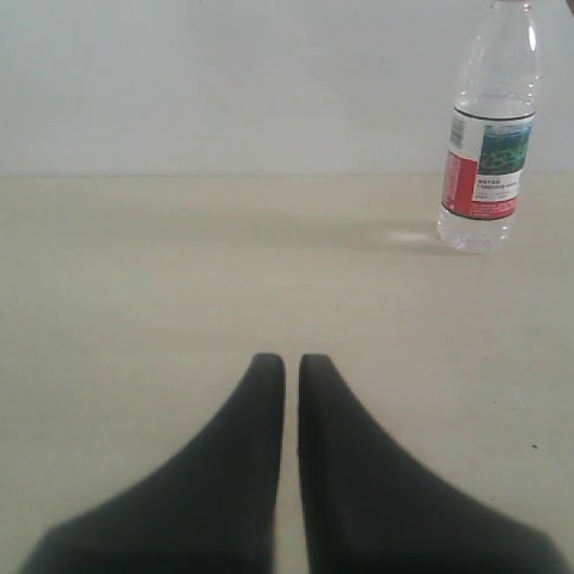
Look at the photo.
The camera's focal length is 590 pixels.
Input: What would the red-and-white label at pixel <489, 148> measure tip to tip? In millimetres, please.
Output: 85mm.
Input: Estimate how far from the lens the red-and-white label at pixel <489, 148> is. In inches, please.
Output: 18.7in.
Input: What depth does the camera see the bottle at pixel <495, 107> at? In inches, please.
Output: 18.3in.
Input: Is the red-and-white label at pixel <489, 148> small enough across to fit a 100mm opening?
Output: Yes.
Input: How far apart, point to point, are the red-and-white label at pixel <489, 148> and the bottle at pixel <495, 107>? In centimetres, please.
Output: 3.3cm.
